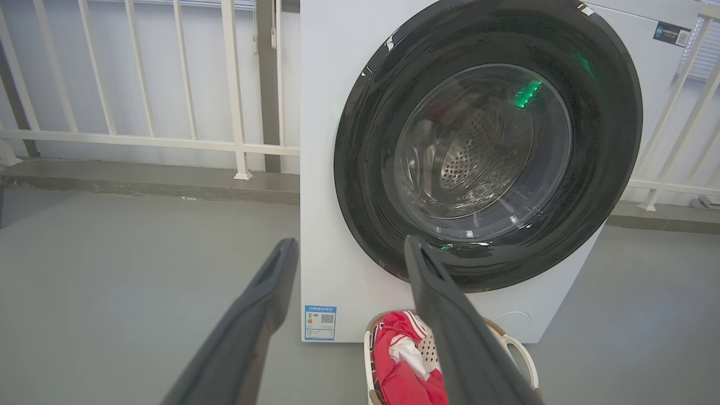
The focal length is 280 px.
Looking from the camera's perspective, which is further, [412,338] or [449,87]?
[412,338]

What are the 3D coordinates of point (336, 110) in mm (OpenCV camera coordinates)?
(-31, -122, 403)

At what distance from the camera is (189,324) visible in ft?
2.098

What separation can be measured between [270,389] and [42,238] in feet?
3.093

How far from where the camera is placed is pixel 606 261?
3.318 feet

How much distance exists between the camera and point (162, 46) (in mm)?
1001

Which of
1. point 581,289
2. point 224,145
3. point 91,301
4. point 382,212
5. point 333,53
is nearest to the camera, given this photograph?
point 333,53

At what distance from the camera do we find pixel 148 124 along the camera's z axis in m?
1.105

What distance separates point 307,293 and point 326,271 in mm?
62

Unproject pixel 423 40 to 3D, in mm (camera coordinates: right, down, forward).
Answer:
(81, -192, 345)

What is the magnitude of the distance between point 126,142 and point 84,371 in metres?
0.921

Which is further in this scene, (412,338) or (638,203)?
(638,203)

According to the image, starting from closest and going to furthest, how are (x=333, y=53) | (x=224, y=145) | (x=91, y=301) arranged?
(x=333, y=53), (x=91, y=301), (x=224, y=145)

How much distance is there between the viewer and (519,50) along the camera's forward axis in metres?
0.366

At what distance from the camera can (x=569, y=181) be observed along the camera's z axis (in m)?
0.449

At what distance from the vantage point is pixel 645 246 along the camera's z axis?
113.5 cm

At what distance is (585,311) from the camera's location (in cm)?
77.6

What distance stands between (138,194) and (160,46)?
23.44 inches

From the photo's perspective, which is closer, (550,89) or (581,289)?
(550,89)

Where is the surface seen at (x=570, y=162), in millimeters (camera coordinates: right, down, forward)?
(337, -53, 439)

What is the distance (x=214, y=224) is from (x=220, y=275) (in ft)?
0.969

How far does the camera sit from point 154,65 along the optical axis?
3.367 feet

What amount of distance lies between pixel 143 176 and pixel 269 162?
54.5 centimetres
